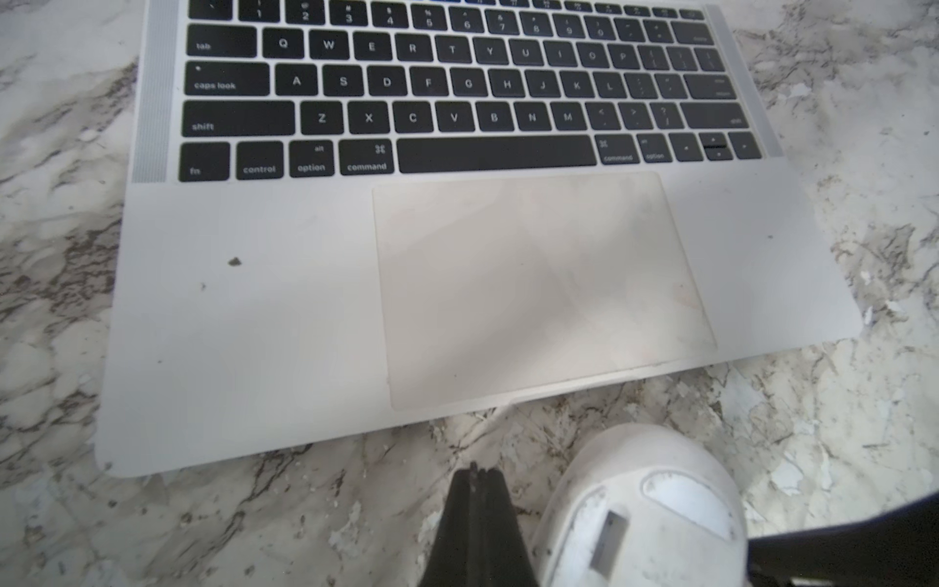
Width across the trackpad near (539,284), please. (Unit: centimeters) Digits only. 8.6
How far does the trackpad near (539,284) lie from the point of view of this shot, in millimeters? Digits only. 139
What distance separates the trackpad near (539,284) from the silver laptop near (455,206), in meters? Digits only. 0.048
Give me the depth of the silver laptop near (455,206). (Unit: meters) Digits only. 0.142
